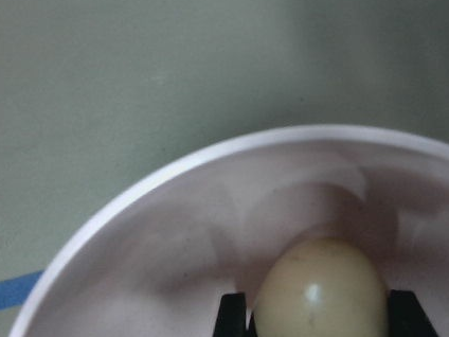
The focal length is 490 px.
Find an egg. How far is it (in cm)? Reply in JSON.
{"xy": [321, 306], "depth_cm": 13.8}
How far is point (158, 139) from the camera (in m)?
0.175
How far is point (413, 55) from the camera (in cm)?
17.4
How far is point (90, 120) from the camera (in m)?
0.175
